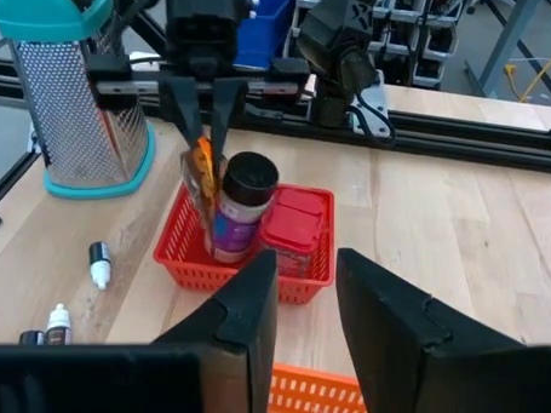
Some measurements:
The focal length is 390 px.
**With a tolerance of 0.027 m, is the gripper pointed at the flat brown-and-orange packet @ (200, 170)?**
no

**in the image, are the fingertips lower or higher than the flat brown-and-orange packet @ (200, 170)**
lower

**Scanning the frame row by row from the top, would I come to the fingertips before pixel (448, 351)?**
yes

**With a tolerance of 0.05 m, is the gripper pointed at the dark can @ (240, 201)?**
no

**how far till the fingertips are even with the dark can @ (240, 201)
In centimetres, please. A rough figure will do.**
20 cm

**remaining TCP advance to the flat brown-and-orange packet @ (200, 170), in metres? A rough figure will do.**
0.19 m

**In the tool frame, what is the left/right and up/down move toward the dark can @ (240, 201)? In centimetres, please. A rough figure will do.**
3 cm left and 6 cm down

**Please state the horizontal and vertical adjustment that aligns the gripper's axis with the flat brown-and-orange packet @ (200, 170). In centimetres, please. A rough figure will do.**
6 cm left and 3 cm down

